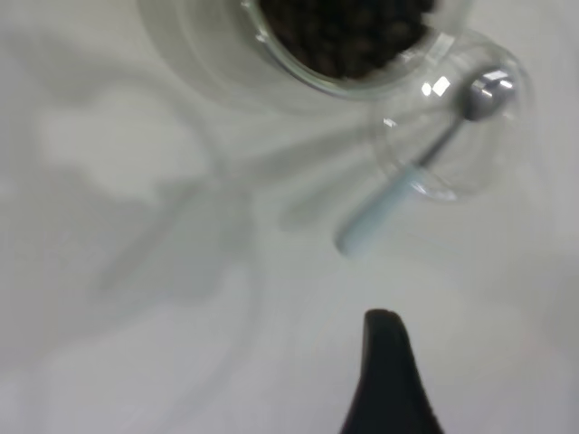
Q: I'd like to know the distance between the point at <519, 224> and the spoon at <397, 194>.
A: 0.094 metres.
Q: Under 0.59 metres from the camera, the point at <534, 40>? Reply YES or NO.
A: YES.
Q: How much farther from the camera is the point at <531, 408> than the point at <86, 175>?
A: 0.148 metres.
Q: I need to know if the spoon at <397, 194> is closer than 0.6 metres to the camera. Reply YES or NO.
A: YES.
